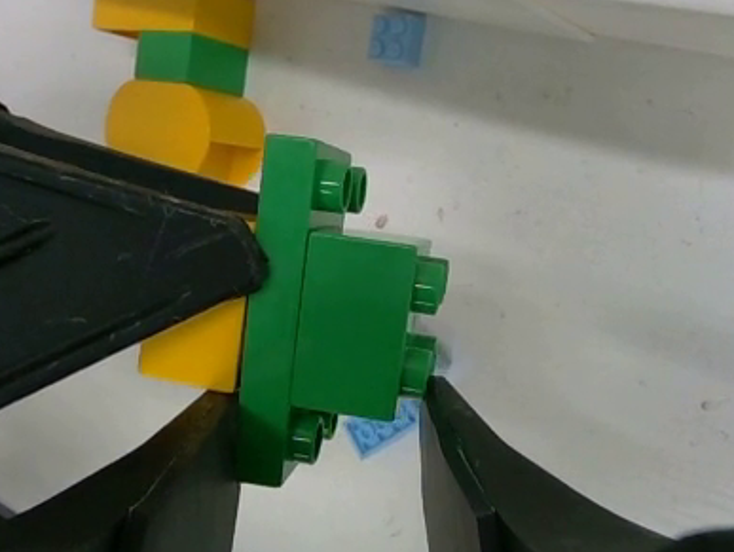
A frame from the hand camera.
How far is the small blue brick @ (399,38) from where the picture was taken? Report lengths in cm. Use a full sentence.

In this image, the depth of the small blue brick @ (399,38) is roughly 26 cm.

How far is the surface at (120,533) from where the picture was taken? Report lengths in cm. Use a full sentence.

In this image, the depth of the surface at (120,533) is roughly 7 cm.

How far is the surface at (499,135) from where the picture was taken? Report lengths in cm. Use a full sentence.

In this image, the depth of the surface at (499,135) is roughly 25 cm.

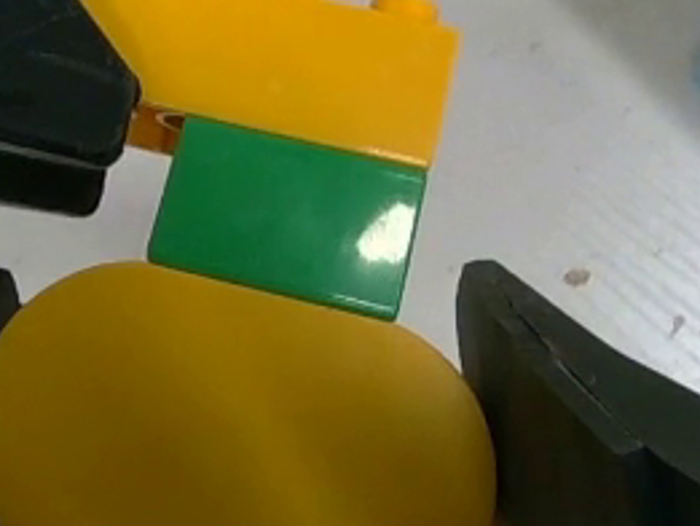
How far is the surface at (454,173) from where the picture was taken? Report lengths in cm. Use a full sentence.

In this image, the depth of the surface at (454,173) is roughly 26 cm.

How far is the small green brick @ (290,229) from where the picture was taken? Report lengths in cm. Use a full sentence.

In this image, the depth of the small green brick @ (290,229) is roughly 13 cm.

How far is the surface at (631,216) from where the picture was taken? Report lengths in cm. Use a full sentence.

In this image, the depth of the surface at (631,216) is roughly 26 cm.

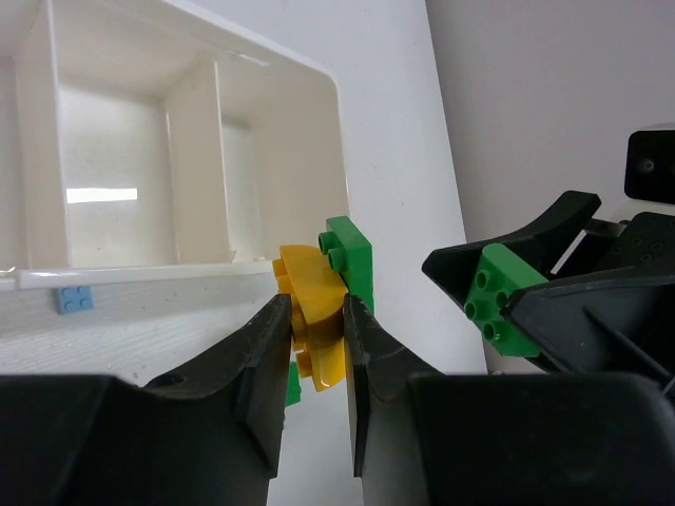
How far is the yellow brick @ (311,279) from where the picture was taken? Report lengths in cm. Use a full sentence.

In this image, the depth of the yellow brick @ (311,279) is roughly 16 cm.

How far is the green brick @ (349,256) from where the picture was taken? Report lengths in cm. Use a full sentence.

In this image, the depth of the green brick @ (349,256) is roughly 15 cm.

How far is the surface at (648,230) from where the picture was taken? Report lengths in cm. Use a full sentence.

In this image, the depth of the surface at (648,230) is roughly 21 cm.

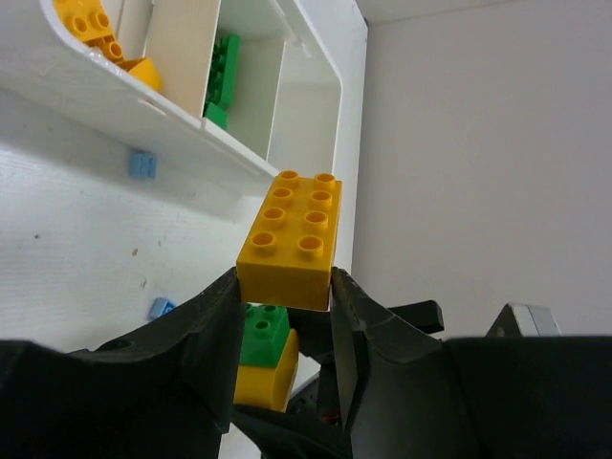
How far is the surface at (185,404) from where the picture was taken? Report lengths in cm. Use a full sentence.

In this image, the depth of the surface at (185,404) is roughly 7 cm.

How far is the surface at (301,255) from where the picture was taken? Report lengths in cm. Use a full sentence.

In this image, the depth of the surface at (301,255) is roughly 13 cm.

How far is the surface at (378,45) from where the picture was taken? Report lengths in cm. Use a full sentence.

In this image, the depth of the surface at (378,45) is roughly 83 cm.

